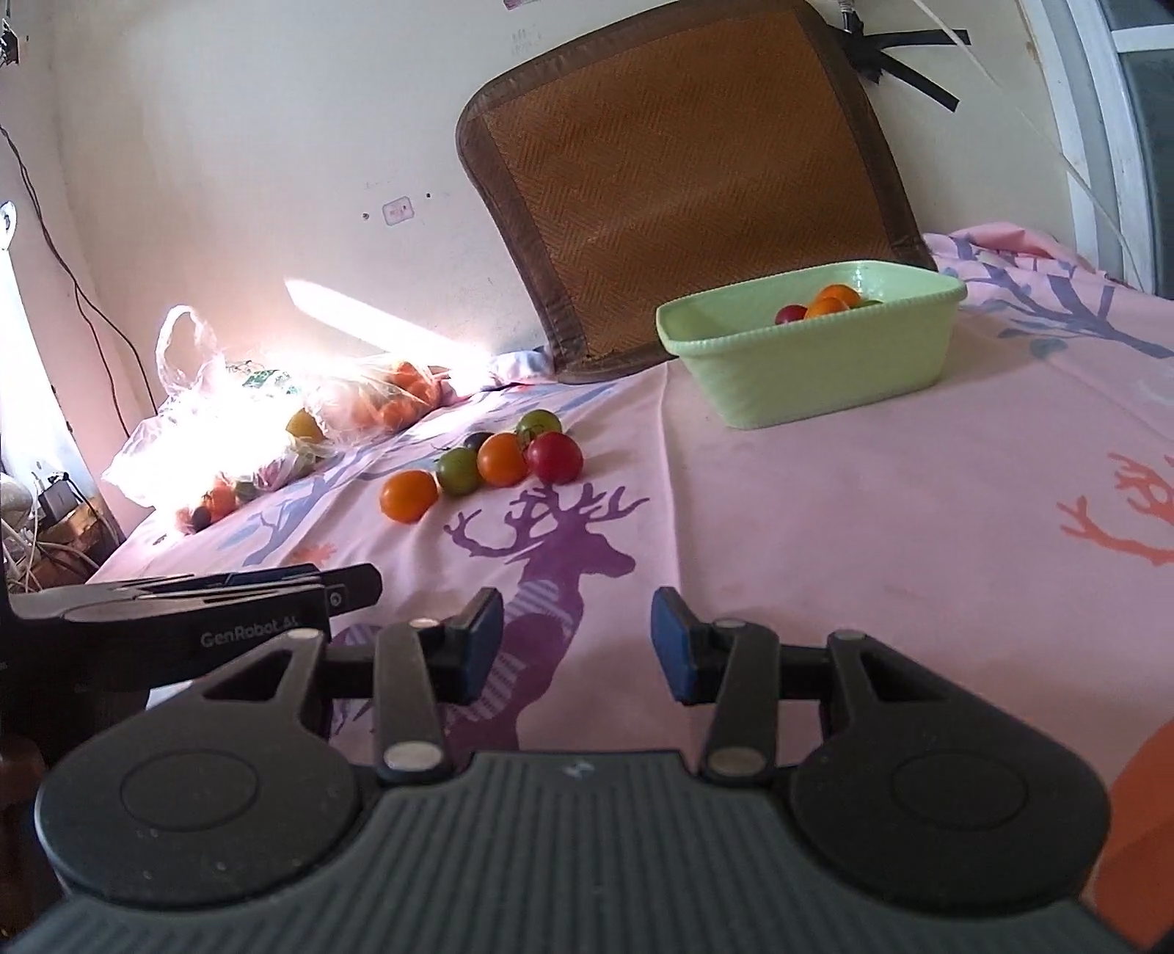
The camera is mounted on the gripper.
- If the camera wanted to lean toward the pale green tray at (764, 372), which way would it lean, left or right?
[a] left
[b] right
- b
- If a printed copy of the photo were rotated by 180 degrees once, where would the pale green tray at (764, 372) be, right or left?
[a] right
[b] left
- b
